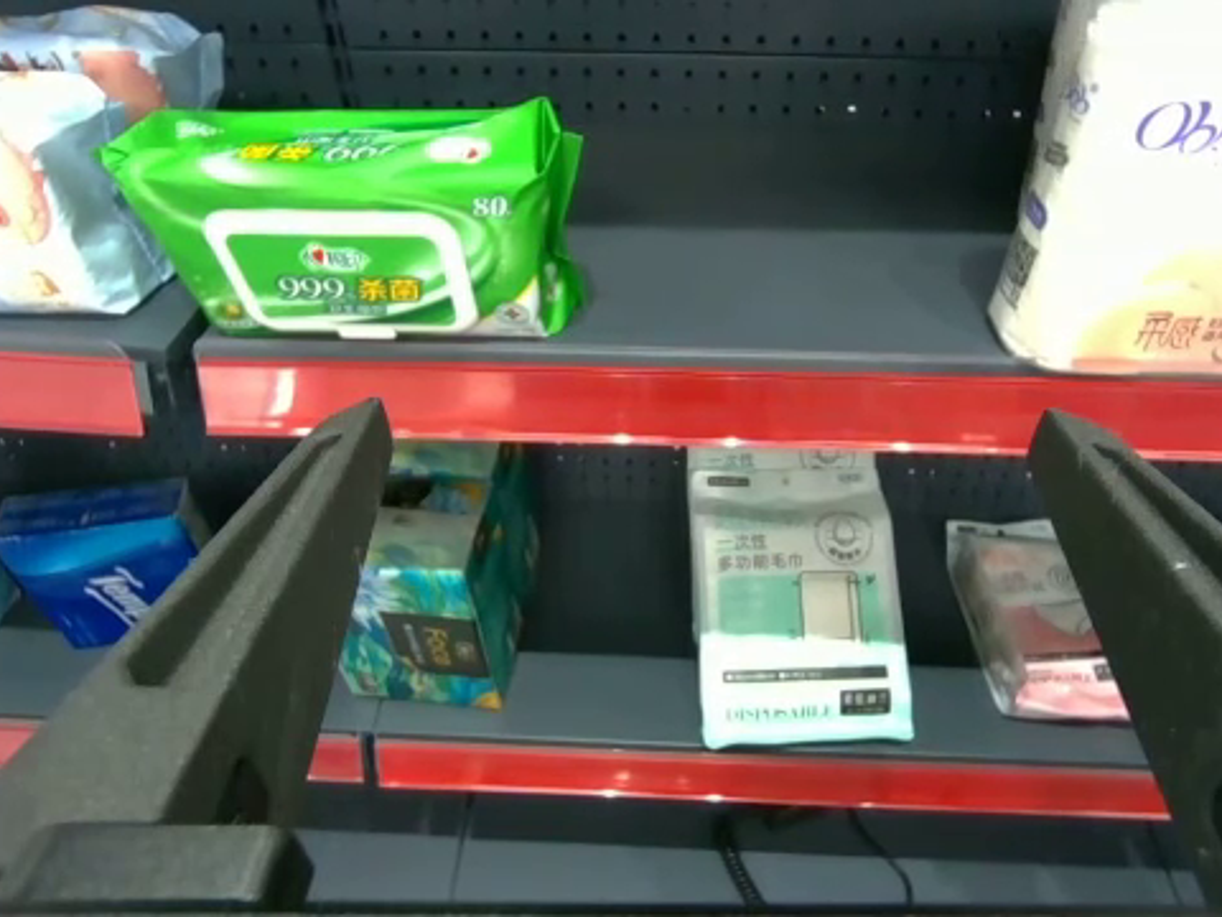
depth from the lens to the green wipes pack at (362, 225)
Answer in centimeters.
36.5 centimeters.
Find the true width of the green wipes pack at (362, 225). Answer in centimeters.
10.3 centimeters.
